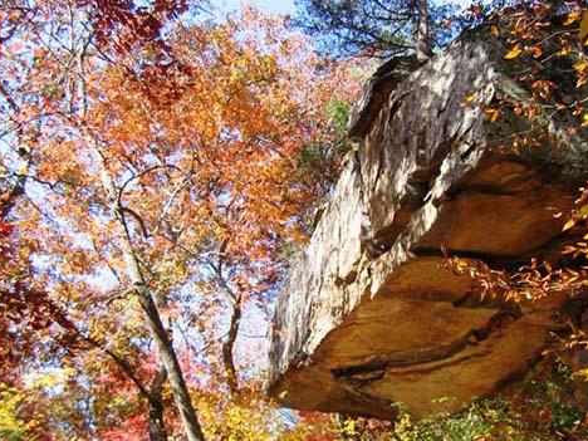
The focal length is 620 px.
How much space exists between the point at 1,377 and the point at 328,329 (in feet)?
38.4

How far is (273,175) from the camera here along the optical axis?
12.2 m

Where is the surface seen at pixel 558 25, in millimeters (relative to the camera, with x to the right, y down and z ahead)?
(2247, -1655, 5167)

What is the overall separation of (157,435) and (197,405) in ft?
3.06

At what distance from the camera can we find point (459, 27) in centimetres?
1066

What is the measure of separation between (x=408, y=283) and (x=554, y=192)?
186 centimetres

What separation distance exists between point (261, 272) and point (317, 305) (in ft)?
21.9

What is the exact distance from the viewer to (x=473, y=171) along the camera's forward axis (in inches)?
185

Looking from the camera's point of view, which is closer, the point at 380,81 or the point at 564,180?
the point at 564,180

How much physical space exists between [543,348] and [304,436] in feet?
15.2

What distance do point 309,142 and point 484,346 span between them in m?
7.32

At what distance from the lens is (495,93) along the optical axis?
4.67 metres

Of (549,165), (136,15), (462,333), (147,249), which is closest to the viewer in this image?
(549,165)

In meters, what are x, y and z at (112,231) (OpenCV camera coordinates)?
(-2.68, 0.17, 9.25)

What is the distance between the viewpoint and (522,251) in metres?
5.74

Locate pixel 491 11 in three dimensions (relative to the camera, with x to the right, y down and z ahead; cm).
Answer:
(175, -184, 539)

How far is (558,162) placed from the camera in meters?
4.57

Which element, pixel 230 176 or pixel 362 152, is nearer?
pixel 362 152

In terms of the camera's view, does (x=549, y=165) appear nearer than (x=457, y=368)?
Yes

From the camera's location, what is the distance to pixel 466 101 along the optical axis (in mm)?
4826

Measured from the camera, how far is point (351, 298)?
6.87 m

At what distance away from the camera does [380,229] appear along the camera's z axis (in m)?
6.22

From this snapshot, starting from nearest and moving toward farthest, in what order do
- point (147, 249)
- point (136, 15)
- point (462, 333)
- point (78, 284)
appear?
1. point (136, 15)
2. point (462, 333)
3. point (147, 249)
4. point (78, 284)
